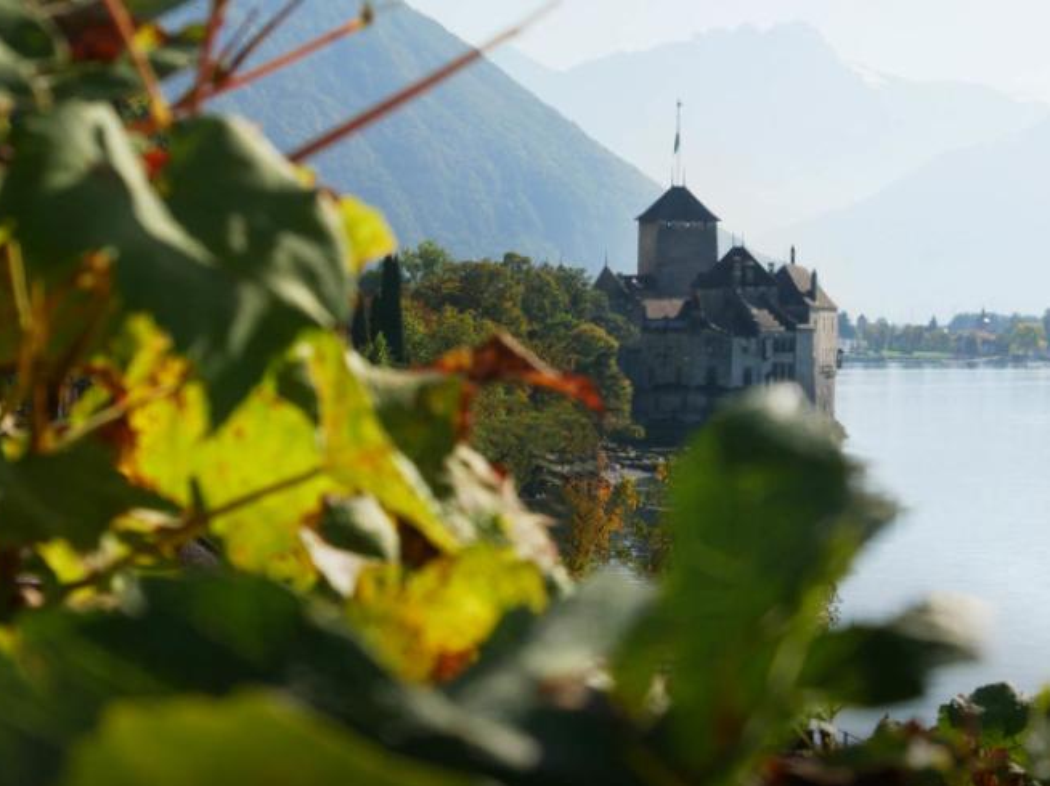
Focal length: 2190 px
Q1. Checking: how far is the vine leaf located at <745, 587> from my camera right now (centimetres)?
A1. 56.4 centimetres.

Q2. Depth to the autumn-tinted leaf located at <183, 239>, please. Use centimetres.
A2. 57.0 centimetres.

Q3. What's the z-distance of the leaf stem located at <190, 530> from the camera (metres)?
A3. 0.578 metres.

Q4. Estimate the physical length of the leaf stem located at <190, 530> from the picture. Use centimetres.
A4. 7.6 centimetres.

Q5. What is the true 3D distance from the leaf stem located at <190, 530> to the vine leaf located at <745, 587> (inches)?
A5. 5.8 inches.

